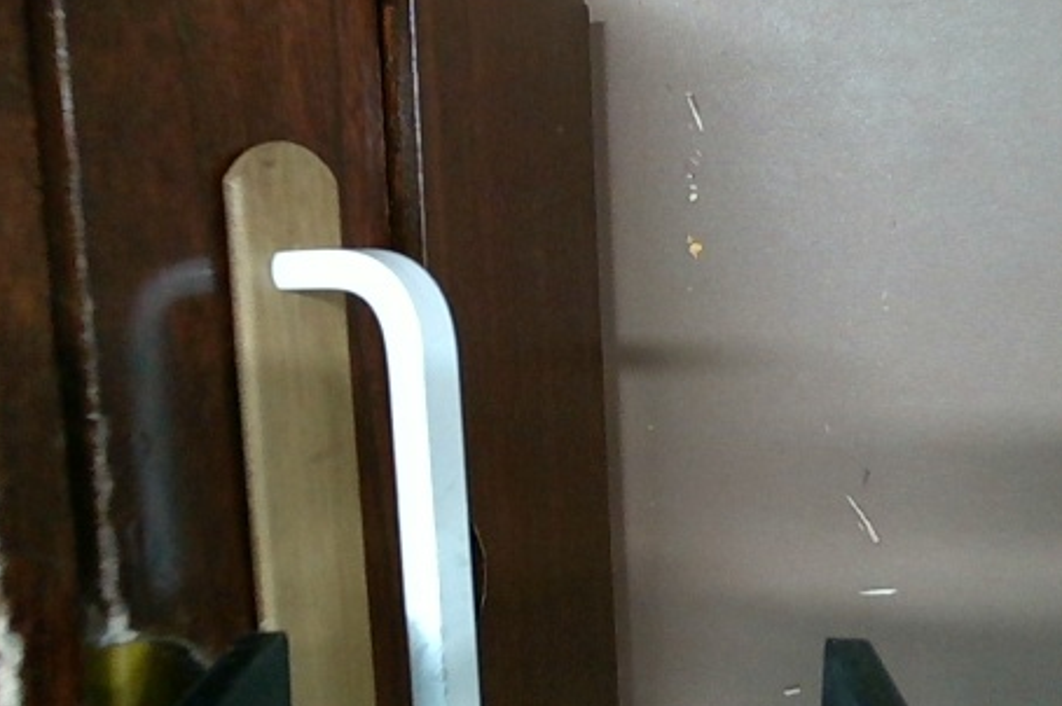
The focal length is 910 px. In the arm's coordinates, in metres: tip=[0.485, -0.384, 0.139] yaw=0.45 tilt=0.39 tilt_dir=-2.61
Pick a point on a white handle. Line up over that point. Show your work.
White handle: at (398, 288)
Where the gripper would land: (755, 453)
Error right in the image ≈ -0.026 m
Error up in the image ≈ 0.068 m
Image right, in the arm's axes = (cos(yaw), sin(yaw)) = (cos(0.45), sin(0.45)) = (0.900, 0.435)
Image up, in the arm's axes = (-sin(yaw), cos(yaw)) = (-0.435, 0.900)
Move = error right × image right + error up × image up = -0.026 × (0.900, 0.435) + 0.068 × (-0.435, 0.900) = (-0.053, 0.050) m
Goal = tip + move = (0.485, -0.384) + (-0.053, 0.050) = (0.432, -0.334) m
Distance to move = √((-0.053)² + 0.050²) = 0.073 m
Lined up to begin with (within 0.02 m)? 0.073 ≥ 0.02, so no
